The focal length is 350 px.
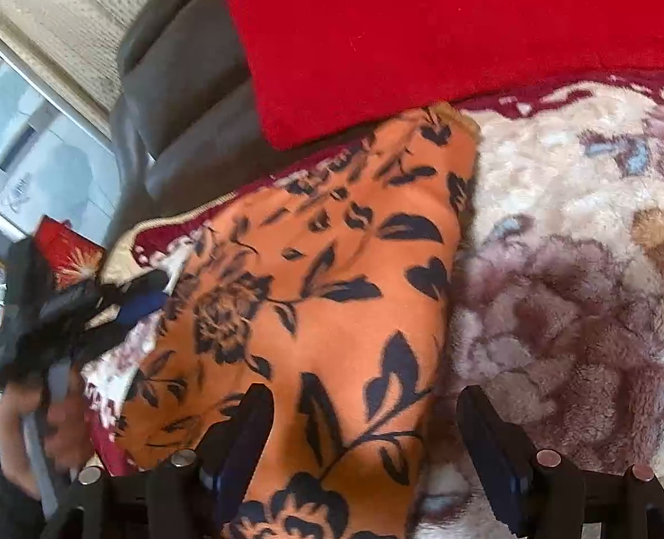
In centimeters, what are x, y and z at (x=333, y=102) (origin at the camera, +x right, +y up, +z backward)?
(-0.1, 20.1, -38.4)

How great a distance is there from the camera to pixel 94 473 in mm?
62

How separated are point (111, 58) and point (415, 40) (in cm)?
100.0

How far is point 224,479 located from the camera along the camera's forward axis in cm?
6.9

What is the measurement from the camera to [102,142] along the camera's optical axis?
0.995m

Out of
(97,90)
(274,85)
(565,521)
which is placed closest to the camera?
(565,521)

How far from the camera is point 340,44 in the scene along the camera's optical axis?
0.345 meters

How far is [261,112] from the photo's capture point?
0.433m

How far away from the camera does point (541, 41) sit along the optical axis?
0.772ft

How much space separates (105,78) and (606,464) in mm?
1331

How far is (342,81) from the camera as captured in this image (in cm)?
36.7

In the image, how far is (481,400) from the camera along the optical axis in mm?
92

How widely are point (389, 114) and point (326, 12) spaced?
15.3cm

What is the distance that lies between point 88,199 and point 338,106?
43.96 inches

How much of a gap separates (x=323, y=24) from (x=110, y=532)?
45.8 centimetres

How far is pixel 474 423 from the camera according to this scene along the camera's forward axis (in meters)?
0.087

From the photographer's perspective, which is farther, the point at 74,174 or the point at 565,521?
the point at 74,174

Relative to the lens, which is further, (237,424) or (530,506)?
(237,424)

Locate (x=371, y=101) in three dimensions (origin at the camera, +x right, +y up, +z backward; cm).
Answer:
(4.2, 19.3, -36.4)

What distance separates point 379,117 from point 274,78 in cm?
15.5

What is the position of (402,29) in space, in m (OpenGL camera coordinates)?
(0.070, 0.262, -0.305)

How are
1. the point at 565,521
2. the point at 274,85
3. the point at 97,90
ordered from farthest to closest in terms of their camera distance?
the point at 97,90, the point at 274,85, the point at 565,521

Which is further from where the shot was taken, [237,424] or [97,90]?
[97,90]
